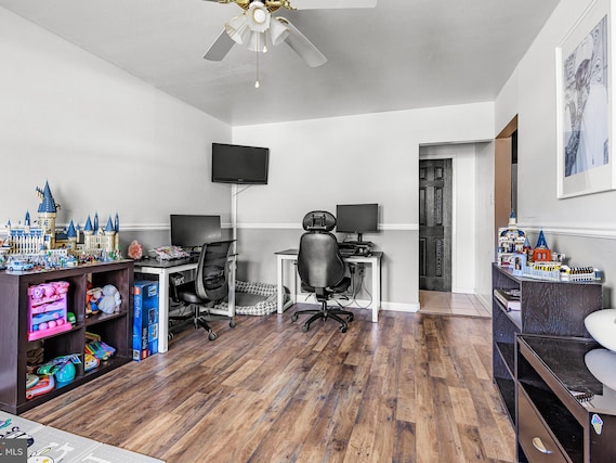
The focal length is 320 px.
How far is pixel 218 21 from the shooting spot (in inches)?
88.2

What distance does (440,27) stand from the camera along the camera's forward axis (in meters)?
2.33

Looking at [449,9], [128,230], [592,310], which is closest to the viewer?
[592,310]

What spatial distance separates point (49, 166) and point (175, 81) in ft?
4.83

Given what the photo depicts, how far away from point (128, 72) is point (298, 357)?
9.87 ft

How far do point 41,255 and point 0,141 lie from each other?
796 millimetres

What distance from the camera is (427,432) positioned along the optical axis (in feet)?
5.54

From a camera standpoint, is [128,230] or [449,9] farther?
[128,230]

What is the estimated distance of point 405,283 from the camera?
13.5ft

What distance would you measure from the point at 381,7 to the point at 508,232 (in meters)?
1.68

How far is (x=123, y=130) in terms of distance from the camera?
300 cm

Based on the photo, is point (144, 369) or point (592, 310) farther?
point (144, 369)

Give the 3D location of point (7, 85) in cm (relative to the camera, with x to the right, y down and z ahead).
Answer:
(-200, -97, 209)

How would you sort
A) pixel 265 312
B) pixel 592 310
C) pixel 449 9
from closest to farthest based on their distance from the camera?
pixel 592 310, pixel 449 9, pixel 265 312

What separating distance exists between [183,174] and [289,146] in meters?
1.51

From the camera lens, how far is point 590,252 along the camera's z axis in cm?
166

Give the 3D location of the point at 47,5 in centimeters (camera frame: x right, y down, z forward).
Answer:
(-170, -147, 206)

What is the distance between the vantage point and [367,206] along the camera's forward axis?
3.97 meters

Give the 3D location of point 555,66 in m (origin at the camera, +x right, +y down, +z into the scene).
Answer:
(1.53, -1.02, 2.06)

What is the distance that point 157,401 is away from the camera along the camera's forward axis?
1937 millimetres

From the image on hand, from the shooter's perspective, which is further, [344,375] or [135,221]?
[135,221]

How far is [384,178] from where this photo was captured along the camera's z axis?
416 cm

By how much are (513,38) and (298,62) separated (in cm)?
167
